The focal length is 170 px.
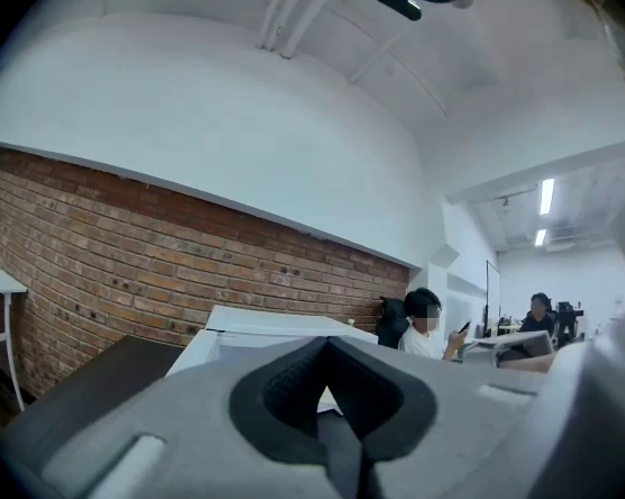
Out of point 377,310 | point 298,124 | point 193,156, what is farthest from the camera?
point 377,310

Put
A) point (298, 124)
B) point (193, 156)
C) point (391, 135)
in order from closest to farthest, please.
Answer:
point (193, 156)
point (298, 124)
point (391, 135)

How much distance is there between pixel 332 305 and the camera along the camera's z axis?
3.196 ft

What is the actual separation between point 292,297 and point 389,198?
980 millimetres

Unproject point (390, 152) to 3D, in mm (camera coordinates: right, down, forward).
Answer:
(674, -874, 1302)

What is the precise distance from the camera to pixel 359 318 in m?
1.048

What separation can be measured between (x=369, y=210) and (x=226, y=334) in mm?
1008

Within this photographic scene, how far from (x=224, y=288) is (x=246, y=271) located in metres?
0.130

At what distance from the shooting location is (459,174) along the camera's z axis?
1191 millimetres

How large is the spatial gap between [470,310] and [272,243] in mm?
3413

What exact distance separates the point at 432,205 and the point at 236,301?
5.474 ft

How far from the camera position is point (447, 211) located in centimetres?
124.7

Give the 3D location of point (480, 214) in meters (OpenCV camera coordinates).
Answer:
(3.590, -0.823, 2.640)

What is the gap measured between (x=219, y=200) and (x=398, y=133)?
1.820 meters

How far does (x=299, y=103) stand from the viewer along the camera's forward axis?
923 millimetres

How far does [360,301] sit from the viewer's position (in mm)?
1074

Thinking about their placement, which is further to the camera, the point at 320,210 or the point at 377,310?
the point at 377,310

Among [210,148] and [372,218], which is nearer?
[210,148]

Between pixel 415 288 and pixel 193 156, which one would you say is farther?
pixel 415 288

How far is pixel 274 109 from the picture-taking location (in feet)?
2.736

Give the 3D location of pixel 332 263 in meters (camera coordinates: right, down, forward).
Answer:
(0.119, 0.085, 1.018)

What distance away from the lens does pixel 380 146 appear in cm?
124.1

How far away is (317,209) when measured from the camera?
0.866 meters
